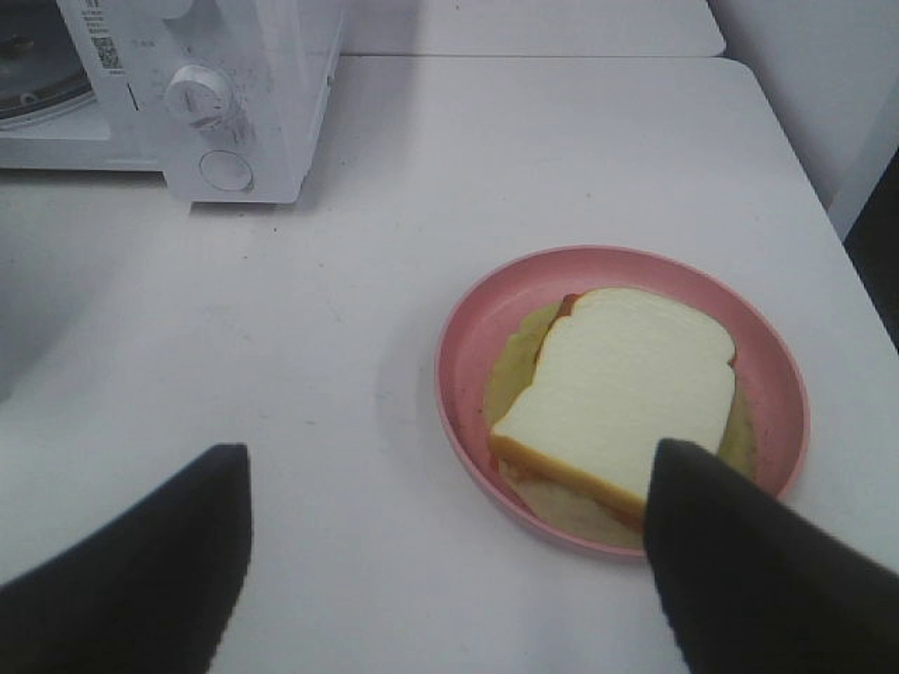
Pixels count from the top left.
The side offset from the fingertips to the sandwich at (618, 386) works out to 9 cm to the right.
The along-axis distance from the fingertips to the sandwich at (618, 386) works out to 23 cm.
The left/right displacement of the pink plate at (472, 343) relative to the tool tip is 2 cm to the right.
